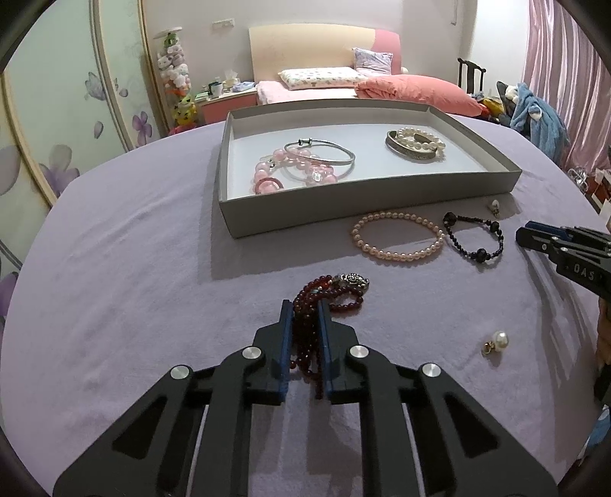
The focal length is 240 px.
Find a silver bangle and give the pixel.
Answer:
(325, 151)

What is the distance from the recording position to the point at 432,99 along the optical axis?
952mm

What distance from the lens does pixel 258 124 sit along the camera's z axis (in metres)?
0.277

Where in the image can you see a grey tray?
(366, 191)

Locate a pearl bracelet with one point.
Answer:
[396, 236]

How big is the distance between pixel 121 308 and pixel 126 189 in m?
0.174

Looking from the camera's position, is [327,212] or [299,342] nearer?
[299,342]

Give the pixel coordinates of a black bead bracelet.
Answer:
(473, 236)

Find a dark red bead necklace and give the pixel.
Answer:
(329, 292)

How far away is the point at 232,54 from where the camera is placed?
141.6 cm

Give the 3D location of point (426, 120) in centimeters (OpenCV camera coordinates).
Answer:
(20.2, -21.2, 31.0)

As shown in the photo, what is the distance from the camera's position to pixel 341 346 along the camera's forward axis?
83 mm

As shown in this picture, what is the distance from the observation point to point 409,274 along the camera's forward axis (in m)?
0.140

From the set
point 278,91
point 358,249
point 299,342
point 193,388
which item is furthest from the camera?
point 278,91

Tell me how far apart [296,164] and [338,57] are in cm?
216.7

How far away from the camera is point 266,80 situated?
1648 mm

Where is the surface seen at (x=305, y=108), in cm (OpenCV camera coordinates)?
(0.1, -19.1, 28.1)

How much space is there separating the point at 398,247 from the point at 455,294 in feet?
0.171

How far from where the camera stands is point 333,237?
0.162m

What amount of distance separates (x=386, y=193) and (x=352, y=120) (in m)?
0.196

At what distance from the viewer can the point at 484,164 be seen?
9.20 inches
